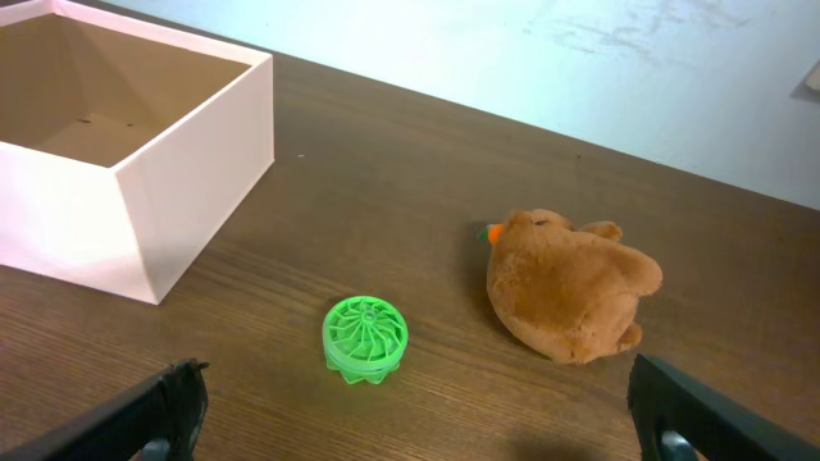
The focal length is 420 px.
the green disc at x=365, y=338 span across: 5 cm
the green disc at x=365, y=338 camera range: 25 cm
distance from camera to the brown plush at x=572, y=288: 25 cm
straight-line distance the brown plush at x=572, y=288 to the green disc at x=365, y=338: 13 cm
